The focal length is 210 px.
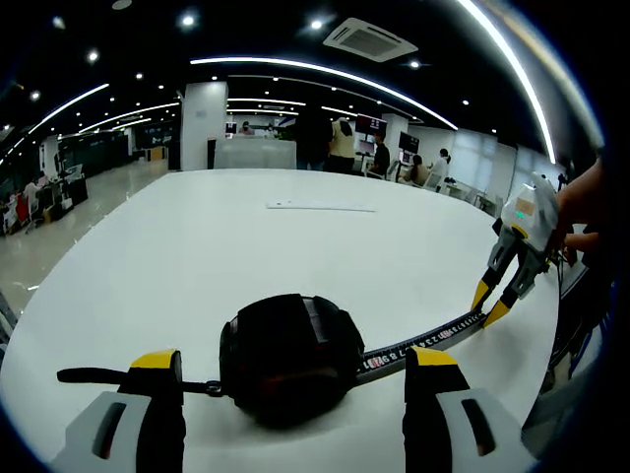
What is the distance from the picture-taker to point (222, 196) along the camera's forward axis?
0.526 meters

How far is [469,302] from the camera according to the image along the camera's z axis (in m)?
0.243

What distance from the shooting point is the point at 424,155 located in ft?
18.564

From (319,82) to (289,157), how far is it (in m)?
5.095

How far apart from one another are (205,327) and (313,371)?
0.433 ft

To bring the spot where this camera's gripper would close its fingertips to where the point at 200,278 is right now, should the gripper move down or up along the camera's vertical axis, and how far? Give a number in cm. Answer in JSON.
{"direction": "up", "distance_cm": 2.4}

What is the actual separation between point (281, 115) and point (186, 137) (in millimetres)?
2981

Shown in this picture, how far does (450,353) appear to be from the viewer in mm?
167

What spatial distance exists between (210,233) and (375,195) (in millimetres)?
612

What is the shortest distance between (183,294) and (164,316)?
39 millimetres

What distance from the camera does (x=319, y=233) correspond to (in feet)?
1.263

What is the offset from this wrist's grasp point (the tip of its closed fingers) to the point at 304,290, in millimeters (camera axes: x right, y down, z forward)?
(-3, -12, 128)

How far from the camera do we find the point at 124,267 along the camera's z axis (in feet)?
0.732

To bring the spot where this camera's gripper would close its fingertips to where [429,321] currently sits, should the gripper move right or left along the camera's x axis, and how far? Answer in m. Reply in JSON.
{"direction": "right", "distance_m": 0.149}

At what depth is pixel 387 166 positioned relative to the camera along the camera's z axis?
3024 millimetres

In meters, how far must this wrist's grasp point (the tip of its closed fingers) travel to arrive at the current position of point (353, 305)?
0.124

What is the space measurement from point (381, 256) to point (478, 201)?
5625 millimetres

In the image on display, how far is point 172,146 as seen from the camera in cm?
463.5

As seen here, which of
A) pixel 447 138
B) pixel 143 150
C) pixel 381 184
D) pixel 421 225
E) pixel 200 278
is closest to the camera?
pixel 200 278

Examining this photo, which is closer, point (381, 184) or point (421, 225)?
point (421, 225)

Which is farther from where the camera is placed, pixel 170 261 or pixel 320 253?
pixel 320 253

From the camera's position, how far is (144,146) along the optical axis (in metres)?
4.289

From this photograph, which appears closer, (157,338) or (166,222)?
(157,338)

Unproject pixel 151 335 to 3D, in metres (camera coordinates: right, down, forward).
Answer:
(-0.148, 0.082, 0.151)

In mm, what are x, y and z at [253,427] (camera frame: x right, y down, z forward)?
(-35, 124, 105)

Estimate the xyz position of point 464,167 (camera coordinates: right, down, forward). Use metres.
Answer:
(4.708, -2.449, 4.432)

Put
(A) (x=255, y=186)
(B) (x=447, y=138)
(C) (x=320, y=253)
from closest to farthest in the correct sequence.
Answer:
(C) (x=320, y=253) → (A) (x=255, y=186) → (B) (x=447, y=138)
